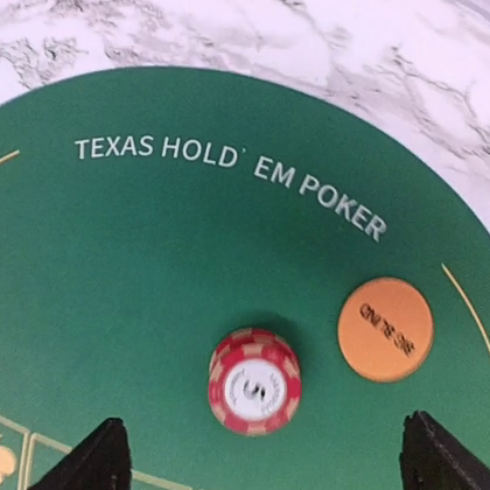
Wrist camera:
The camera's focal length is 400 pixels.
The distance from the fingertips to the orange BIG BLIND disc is 5 in.
